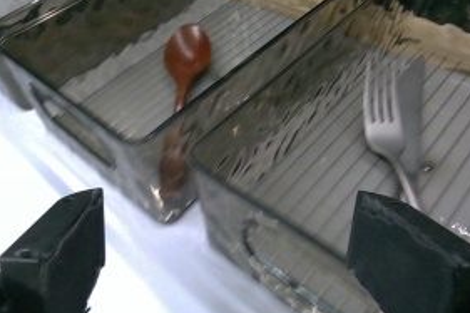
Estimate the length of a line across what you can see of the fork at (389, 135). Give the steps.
Actual size: about 3.5 cm
Opposite edges: (365, 135), (418, 135)
Size in the image = 418 - 365 = 53 px
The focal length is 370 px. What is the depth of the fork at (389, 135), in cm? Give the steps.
Depth = focal length * actual size / size in the image = 370 * 3.5 / 53 = 24.4 cm
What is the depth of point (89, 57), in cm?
31.9
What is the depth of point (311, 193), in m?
0.23
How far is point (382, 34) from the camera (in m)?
0.29
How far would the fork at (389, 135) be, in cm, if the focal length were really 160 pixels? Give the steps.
Depth = focal length * actual size / size in the image = 160 * 3.5 / 53 = 10.6 cm
